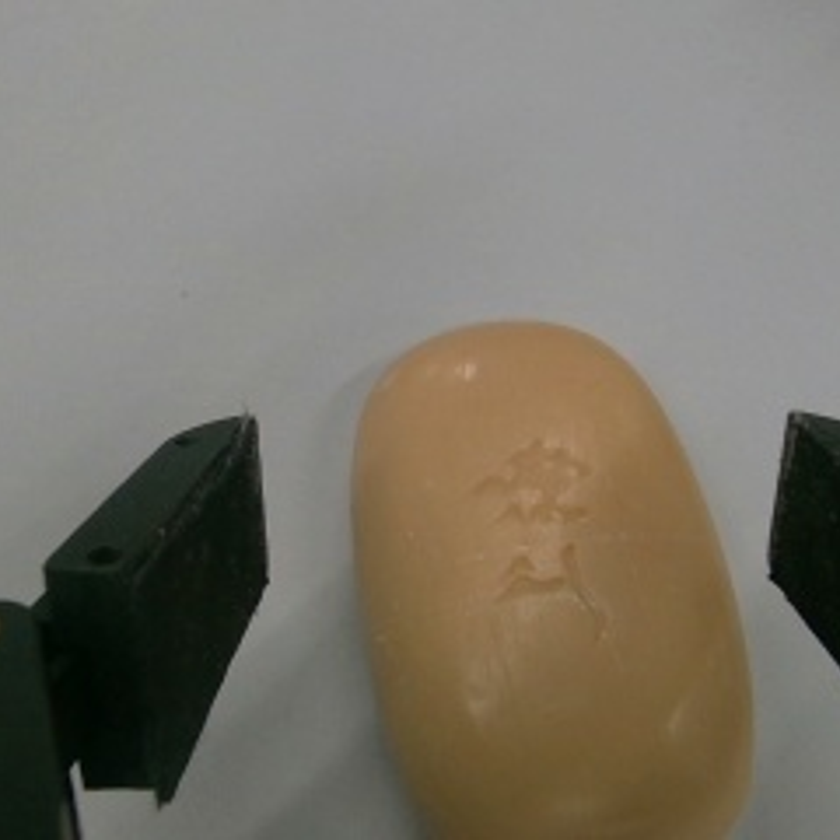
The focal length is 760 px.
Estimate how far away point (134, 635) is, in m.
0.066
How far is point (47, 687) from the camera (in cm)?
6.0
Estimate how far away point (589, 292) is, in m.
0.170
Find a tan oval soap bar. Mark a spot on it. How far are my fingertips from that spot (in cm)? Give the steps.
Where the fingertips would meet: at (506, 471), depth ≈ 11.4 cm
Tan oval soap bar: at (558, 645), depth ≈ 10.8 cm
Forward = object depth - fingertip depth = 10.8 - 11.4 = -0.6 cm
Right of the fingertips ≈ 0.7 cm
Down from the fingertips ≈ 2.5 cm
Straight-line distance = √(forward² + right² + down²) = √((-0.6)² + 0.7² + 2.5²) = 2.7 cm
